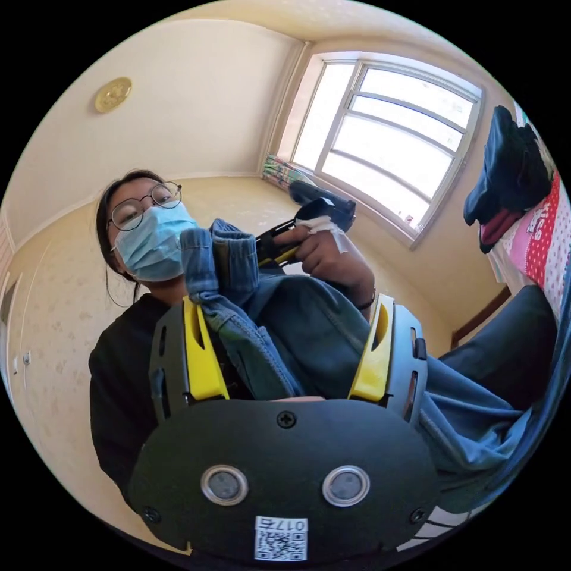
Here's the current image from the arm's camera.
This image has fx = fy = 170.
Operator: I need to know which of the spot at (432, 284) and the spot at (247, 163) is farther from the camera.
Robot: spot at (247, 163)
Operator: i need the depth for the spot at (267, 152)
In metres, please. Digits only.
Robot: 1.50
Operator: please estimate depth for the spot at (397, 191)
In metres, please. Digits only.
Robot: 0.97
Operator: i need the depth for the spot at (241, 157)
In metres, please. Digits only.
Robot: 1.53
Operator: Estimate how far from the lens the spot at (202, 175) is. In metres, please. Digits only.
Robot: 1.43
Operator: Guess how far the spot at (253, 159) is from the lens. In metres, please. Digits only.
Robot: 1.62
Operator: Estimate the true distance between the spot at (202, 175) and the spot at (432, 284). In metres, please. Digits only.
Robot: 2.32
